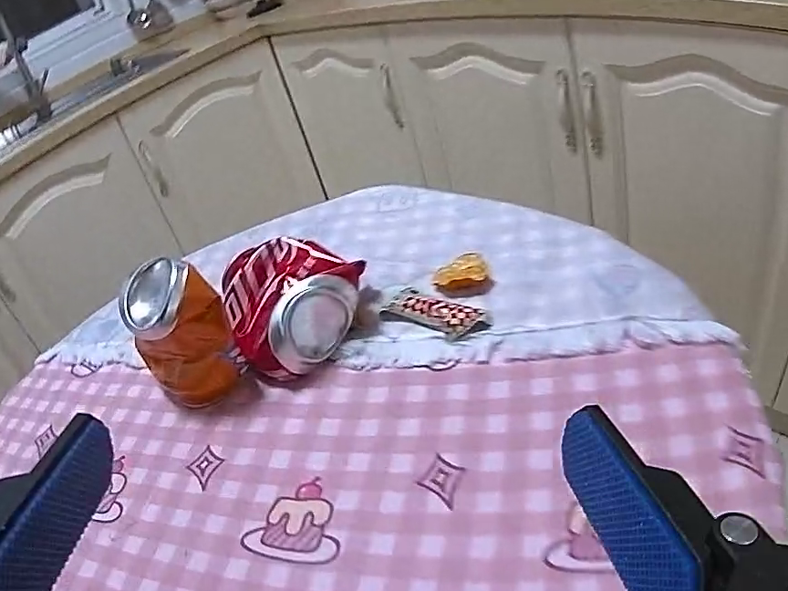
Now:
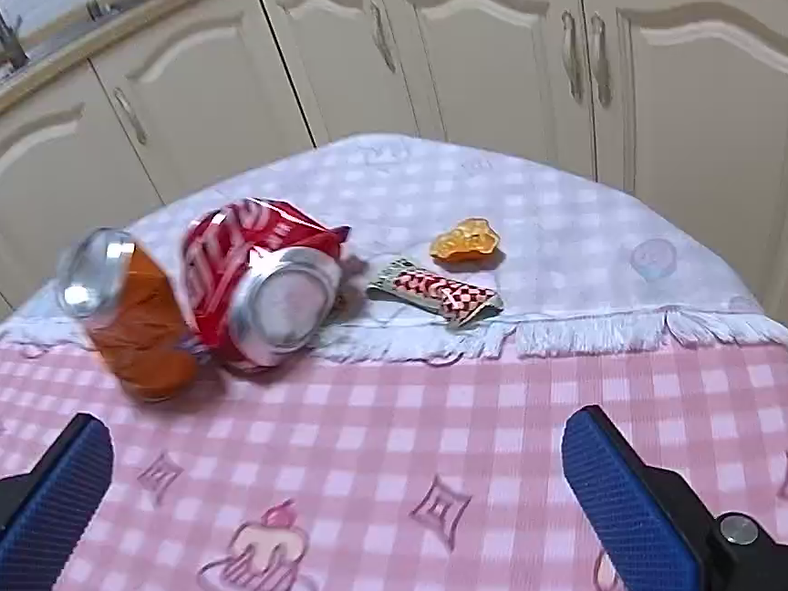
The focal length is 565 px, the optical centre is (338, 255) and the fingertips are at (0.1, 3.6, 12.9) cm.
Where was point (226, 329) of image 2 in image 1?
[264, 342]
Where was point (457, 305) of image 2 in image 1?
[454, 321]
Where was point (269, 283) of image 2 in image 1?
[300, 303]
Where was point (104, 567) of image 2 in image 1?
[155, 540]
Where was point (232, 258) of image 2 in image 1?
[266, 287]
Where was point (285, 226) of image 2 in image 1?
[311, 260]
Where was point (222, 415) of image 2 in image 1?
[259, 415]
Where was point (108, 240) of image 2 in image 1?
[167, 266]
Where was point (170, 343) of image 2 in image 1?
[216, 354]
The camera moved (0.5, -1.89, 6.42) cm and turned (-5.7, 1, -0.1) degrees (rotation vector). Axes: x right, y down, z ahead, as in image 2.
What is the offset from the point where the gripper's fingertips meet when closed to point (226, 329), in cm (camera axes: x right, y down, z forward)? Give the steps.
Match in image 1: (264, 342)
Lens distortion: small
Corrected for the turn = (264, 342) rotated by (5.7, -1, 0.1) degrees = (255, 285)
Shift in y = 285 − 329 = -44 px
Pixels from centre = 285 − 255 = 30 px
Depth = (focal length × move down − pixels from centre × move ahead) ÷ shift = (565 × (-1.89) − 30 × 6.42) ÷ (-44) = (-1067.85 − 192.6) ÷ (-44) = -1260.45 ÷ (-44) = 28.6 cm
Right of the camera = (x − centre x) × depth ÷ focal length = (226 − 338) × 28.6 ÷ 565 = -5.7 cm
Down from the camera = (y − centre y) × depth ÷ focal length = (329 − 255) × 28.6 ÷ 565 = 3.7 cm
From the fingertips = (right, down, depth) − fingertips = (-5.7, 3.7, 28.6) − (0.1, 3.6, 12.9) = (-5.8, 0.1, 15.7) cm
Would closing now pinch that exact spot? no
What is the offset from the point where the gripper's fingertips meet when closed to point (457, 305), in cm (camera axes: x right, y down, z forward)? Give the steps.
Match in image 1: (454, 321)
Lens distortion: small
Corrected for the turn = (454, 321) rotated by (5.7, -1, 0.1) degrees = (443, 265)
Shift in y = 265 − 305 = -40 px
Pixels from centre = 265 − 255 = 10 px
Depth = (focal length × move down − pixels from centre × move ahead) ÷ shift = (565 × (-1.89) − 10 × 6.42) ÷ (-40) = (-1067.85 − 64.2) ÷ (-40) = -1132.05 ÷ (-40) = 28.3 cm
Right of the camera ≈ 6.1 cm
Down from the camera ≈ 2.5 cm
From the fingertips = (right, down, depth) − fingertips = (6.1, 2.5, 28.3) − (0.1, 3.6, 12.9) = (6.0, -1.1, 15.4) cm
Would closing now pinch that exact spot? no
